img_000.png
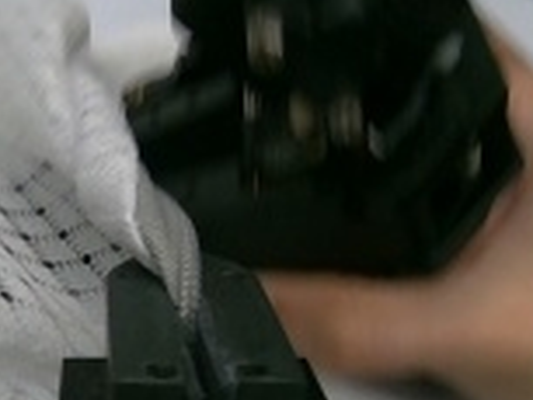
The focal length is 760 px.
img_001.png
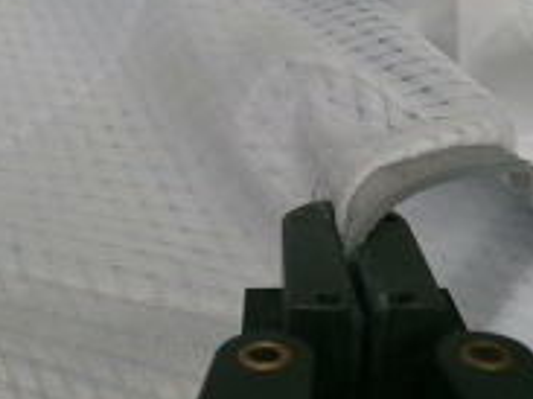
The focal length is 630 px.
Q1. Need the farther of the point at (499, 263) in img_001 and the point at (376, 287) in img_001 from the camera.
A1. point at (499, 263) in img_001

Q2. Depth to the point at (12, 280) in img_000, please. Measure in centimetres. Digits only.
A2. 10.4

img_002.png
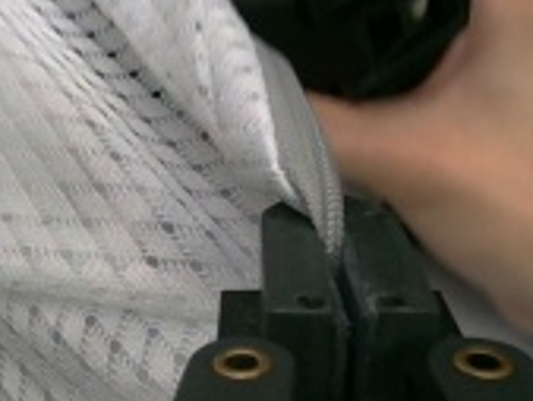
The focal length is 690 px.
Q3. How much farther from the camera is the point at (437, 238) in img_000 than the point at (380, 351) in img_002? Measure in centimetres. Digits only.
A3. 7.6

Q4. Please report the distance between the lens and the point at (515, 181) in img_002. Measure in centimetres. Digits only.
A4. 16.2

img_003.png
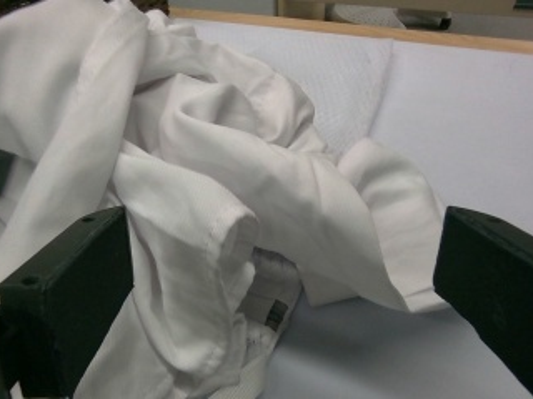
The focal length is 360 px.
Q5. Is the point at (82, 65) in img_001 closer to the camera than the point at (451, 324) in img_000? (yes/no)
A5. No.

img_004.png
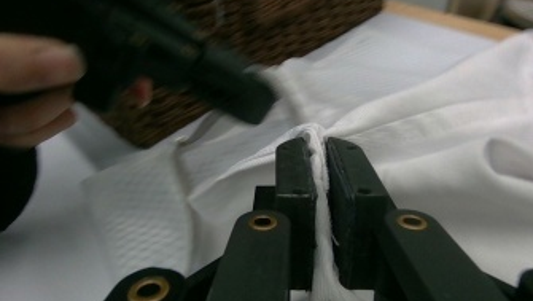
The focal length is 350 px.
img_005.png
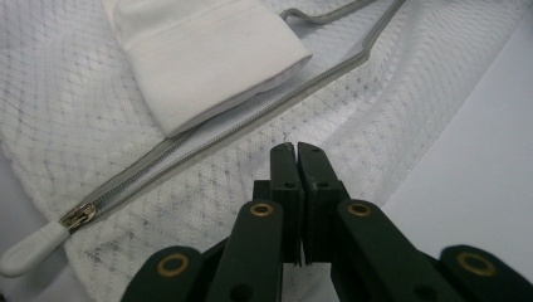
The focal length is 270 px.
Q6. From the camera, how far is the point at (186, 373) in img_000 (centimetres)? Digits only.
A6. 7.8

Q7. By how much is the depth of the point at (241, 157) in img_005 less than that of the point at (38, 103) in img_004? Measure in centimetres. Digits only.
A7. 4.7

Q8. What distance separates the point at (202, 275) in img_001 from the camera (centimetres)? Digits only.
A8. 16.5

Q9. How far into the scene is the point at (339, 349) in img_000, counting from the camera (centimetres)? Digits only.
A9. 14.9

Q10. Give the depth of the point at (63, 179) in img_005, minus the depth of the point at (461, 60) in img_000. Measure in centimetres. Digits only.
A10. -2.9

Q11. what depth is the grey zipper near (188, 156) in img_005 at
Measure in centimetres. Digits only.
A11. 11.8

